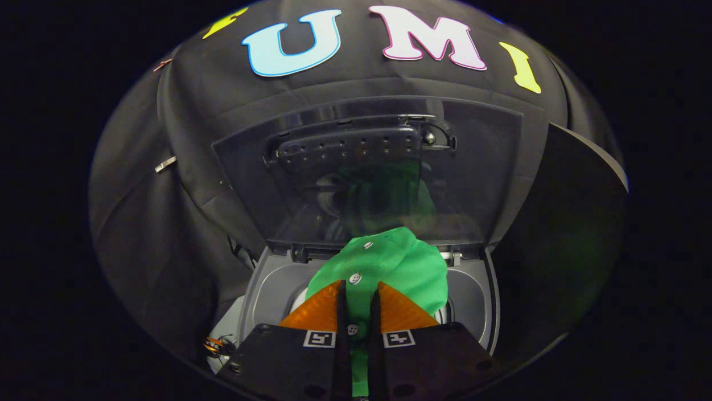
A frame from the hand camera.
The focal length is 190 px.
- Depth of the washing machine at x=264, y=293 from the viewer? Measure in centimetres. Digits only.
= 24.5
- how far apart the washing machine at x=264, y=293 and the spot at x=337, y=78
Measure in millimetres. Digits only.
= 578
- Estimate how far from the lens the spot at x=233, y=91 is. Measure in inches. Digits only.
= 15.0
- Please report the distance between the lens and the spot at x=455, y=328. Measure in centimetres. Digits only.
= 5.5
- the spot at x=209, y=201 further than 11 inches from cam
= yes
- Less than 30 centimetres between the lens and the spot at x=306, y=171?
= yes
